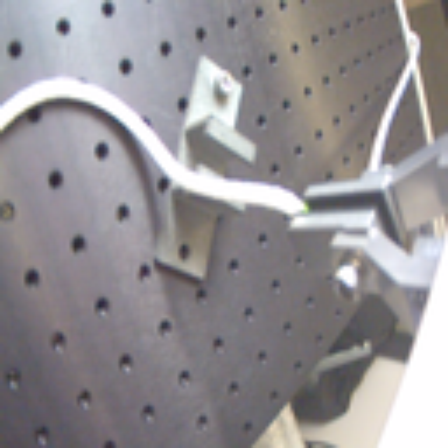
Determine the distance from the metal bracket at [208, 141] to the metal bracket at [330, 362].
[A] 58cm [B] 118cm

B

